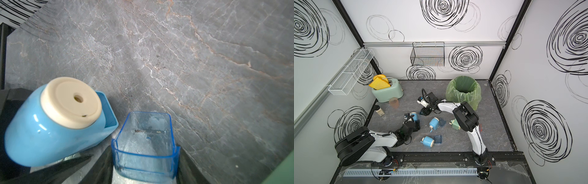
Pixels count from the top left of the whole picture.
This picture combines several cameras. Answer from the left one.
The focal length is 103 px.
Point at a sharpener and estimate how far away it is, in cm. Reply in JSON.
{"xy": [52, 128], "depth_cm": 7.2}
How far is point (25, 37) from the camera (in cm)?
28.6
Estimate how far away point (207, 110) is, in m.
0.122
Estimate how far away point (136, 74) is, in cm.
16.1
